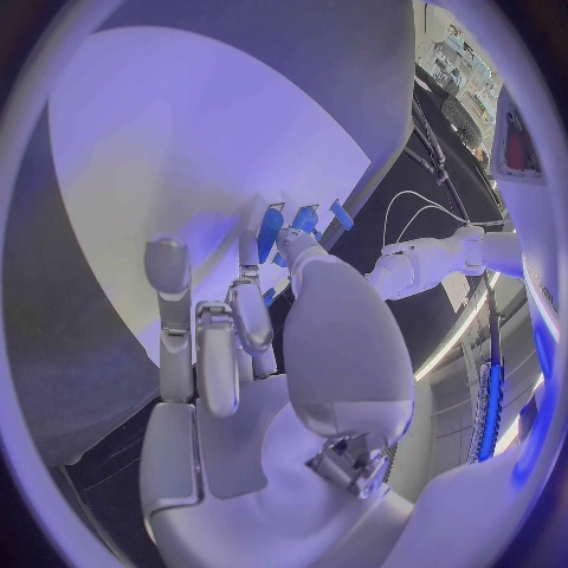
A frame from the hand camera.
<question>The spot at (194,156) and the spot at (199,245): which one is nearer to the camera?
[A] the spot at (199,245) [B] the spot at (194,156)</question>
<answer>B</answer>
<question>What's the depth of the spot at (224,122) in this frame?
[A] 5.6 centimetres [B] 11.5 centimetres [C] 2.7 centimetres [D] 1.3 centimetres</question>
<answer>A</answer>
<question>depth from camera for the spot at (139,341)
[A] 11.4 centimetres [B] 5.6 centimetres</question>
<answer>A</answer>
